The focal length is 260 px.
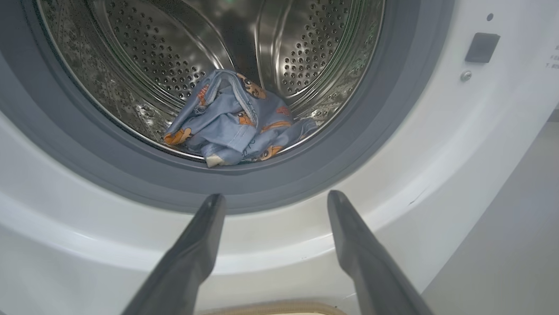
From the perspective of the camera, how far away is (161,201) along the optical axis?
234mm

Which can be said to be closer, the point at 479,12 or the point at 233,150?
the point at 479,12

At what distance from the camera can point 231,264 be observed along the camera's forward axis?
28.7 cm

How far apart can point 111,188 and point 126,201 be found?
1.7cm

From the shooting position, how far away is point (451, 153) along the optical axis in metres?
0.23

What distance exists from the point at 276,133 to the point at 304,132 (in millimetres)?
37

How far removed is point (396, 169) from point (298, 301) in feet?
0.72

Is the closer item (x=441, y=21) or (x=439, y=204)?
(x=441, y=21)

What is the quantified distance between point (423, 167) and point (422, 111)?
0.06 metres

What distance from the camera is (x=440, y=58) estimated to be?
184 millimetres

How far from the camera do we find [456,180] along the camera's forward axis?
239mm

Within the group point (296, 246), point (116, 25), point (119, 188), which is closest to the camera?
point (119, 188)

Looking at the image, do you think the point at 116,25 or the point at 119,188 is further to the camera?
the point at 116,25

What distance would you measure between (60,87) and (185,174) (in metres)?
0.12

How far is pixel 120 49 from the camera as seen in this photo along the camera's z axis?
1.283 ft

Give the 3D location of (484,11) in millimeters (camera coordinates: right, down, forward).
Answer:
(140, -100, 166)

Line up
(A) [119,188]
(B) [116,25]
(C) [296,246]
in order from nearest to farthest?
(A) [119,188], (C) [296,246], (B) [116,25]

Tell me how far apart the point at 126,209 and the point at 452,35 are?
0.30 metres

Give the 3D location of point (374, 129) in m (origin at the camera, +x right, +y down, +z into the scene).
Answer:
(0.080, -0.023, 0.214)

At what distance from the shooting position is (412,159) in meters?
0.24

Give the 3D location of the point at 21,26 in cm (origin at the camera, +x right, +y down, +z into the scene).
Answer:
(-16.7, -8.5, 15.7)

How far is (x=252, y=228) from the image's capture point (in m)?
0.27

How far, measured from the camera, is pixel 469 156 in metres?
0.23
